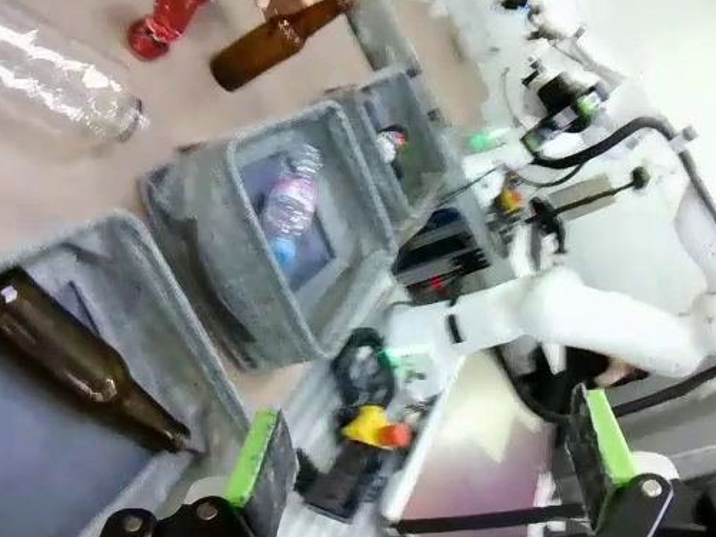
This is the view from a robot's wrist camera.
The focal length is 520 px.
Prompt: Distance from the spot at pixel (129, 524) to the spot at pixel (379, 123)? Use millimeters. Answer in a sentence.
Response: The estimated distance from the spot at pixel (129, 524) to the spot at pixel (379, 123) is 935 millimeters.

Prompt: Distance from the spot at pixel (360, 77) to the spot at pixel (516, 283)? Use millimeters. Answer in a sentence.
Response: The estimated distance from the spot at pixel (360, 77) to the spot at pixel (516, 283) is 497 millimeters.

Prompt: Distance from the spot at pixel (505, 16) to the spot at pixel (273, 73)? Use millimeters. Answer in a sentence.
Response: The estimated distance from the spot at pixel (505, 16) to the spot at pixel (273, 73) is 2599 millimeters.

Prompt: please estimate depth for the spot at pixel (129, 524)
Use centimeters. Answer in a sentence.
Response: The spot at pixel (129, 524) sits 9 centimeters from the camera.

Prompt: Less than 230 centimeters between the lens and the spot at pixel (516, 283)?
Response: yep

